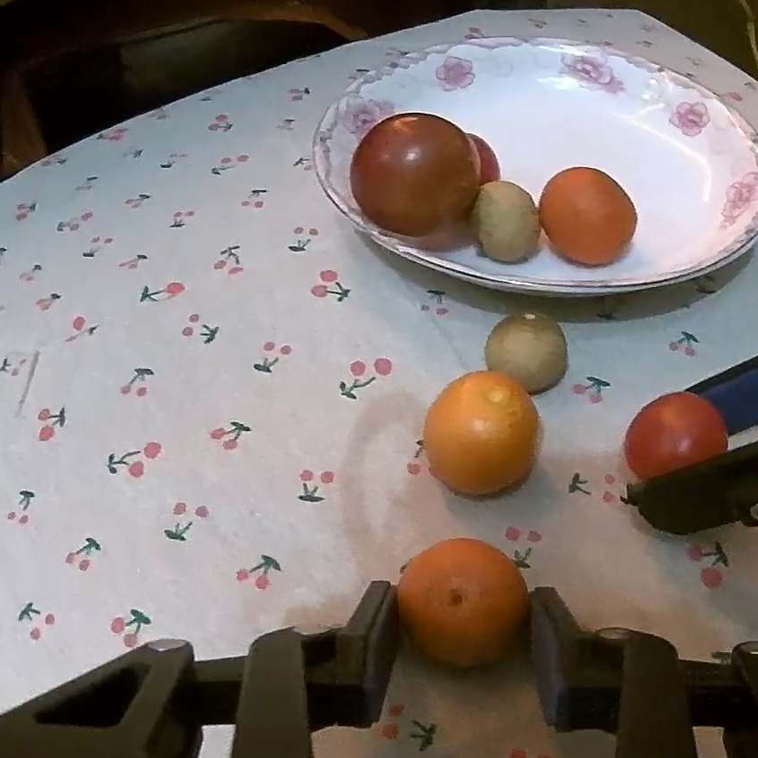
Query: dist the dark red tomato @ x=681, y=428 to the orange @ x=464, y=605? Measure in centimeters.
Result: 7.4 cm
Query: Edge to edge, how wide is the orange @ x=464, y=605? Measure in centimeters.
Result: 3.1 cm
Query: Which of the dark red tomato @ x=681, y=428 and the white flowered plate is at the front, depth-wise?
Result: the dark red tomato
